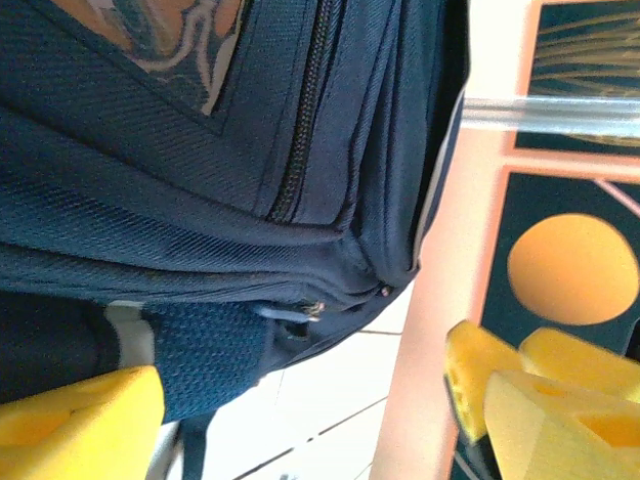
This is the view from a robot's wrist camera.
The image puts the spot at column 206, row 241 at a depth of 9.8 cm.
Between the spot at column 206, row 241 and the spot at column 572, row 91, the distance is 73.5 cm.
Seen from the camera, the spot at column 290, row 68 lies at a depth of 10.6 cm.
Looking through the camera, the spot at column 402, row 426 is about 66.9 cm away.
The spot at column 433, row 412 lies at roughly 66.0 cm from the camera.
